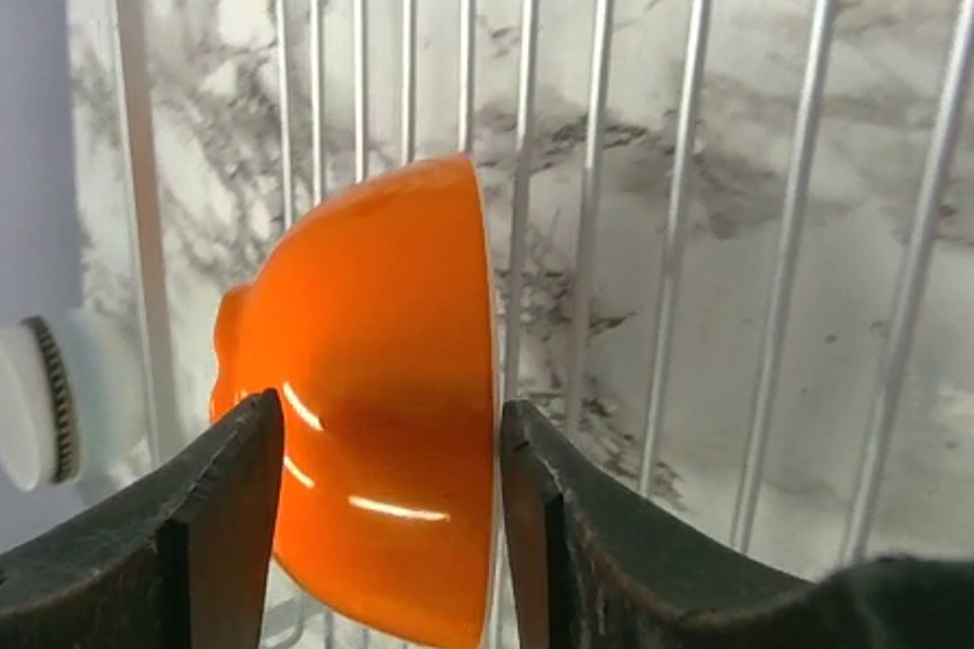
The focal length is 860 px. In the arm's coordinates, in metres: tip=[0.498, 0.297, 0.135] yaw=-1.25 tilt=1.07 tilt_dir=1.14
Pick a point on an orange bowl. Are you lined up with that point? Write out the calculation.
Orange bowl: pixel (363, 320)
Where the gripper would land if lowered straight down: (412, 411)
Error right in the picture ≈ -0.013 m
Error up in the picture ≈ 0.015 m
Picture right, in the arm's axes = (cos(yaw), sin(yaw)) = (cos(-1.25), sin(-1.25)) = (0.315, -0.949)
Picture up, in the arm's axes = (-sin(yaw), cos(yaw)) = (0.949, 0.315)
Move = error right × picture right + error up × picture up = -0.013 × (0.315, -0.949) + 0.015 × (0.949, 0.315) = (0.010, 0.017) m
New position = tip + move = (0.498, 0.297) + (0.010, 0.017) = (0.508, 0.314) m
Distance to move = √(0.010² + 0.017²) = 0.01972 m
Lined up (within 0.02 m)? 0.01972 < 0.02, so yes
